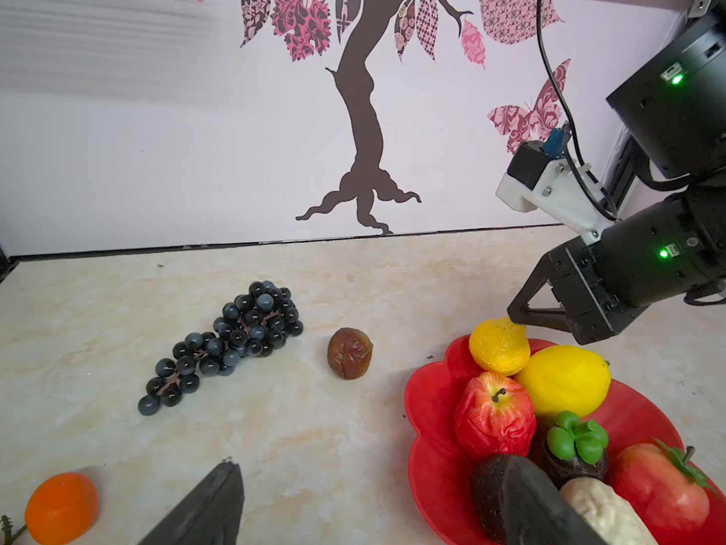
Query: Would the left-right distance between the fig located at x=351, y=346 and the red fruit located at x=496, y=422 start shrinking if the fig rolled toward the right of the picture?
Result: yes
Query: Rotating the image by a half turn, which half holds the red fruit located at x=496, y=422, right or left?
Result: left
